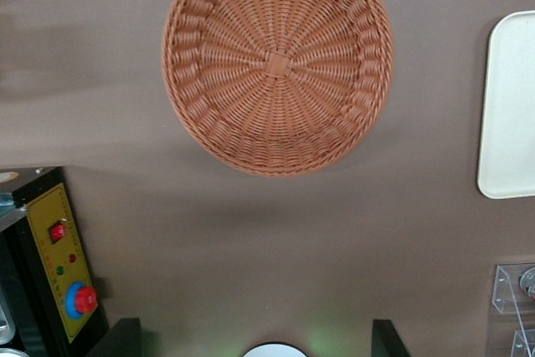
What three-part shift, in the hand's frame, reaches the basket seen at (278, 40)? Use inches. right by 0.0 in, then up by 8.0 in, then forward by 15.6 in
